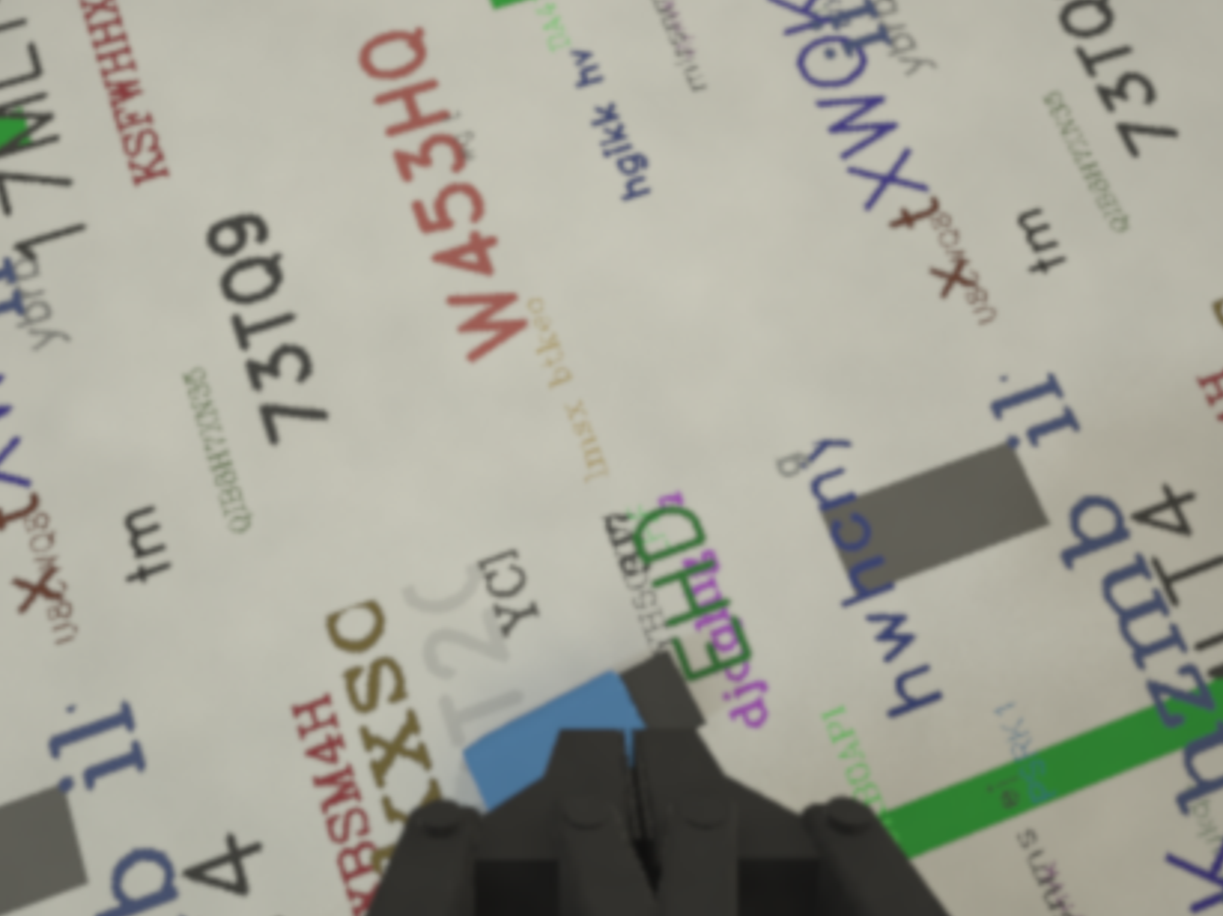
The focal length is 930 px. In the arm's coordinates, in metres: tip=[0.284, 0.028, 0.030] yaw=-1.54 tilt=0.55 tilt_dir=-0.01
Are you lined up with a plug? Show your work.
Plug: at (583, 705)
Going straight down, the gripper lands at: (582, 753)
Gap right in the picture ≈ 0.000 m
Gap up in the picture ≈ 0.010 m
Picture right, in the arm's axes = (cos(yaw), sin(yaw)) = (cos(-1.54), sin(-1.54)) = (0.031, -1.000)
Picture up, in the arm's axes = (-sin(yaw), cos(yaw)) = (1.000, 0.031)
Move = gap right × picture right + gap up × picture up = 0.000 × (0.031, -1.000) + 0.010 × (1.000, 0.031) = (0.010, 0.000) m
Goal = tip + move = (0.284, 0.028) + (0.010, 0.000) = (0.294, 0.028) m
Length of the move = √(0.010² + 0.000²) = 0.010 m
Lined up (within 0.02 m)? 0.010 < 0.02, so yes
